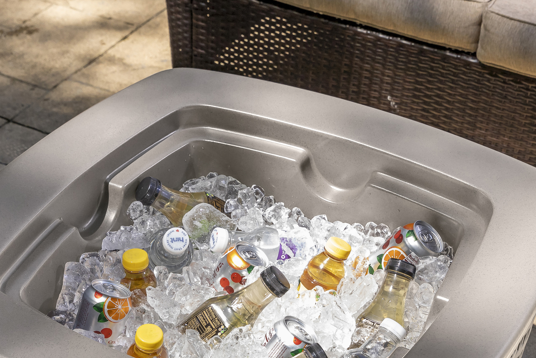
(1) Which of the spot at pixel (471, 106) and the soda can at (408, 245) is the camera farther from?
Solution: The spot at pixel (471, 106).
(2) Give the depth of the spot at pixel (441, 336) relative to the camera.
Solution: 1.54 m.
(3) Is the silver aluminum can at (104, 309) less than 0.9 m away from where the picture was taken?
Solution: No.
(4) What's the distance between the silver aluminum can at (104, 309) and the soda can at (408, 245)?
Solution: 0.46 m.
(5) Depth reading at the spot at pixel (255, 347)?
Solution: 1.73 m.
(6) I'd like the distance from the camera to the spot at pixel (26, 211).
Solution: 1.72 m.
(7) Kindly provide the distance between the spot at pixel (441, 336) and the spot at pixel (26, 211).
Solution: 0.62 m.
